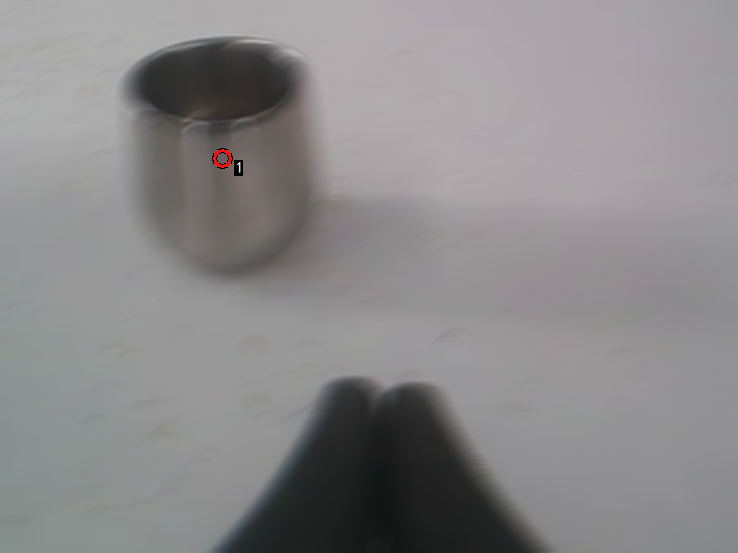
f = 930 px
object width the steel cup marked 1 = 73 millimeters
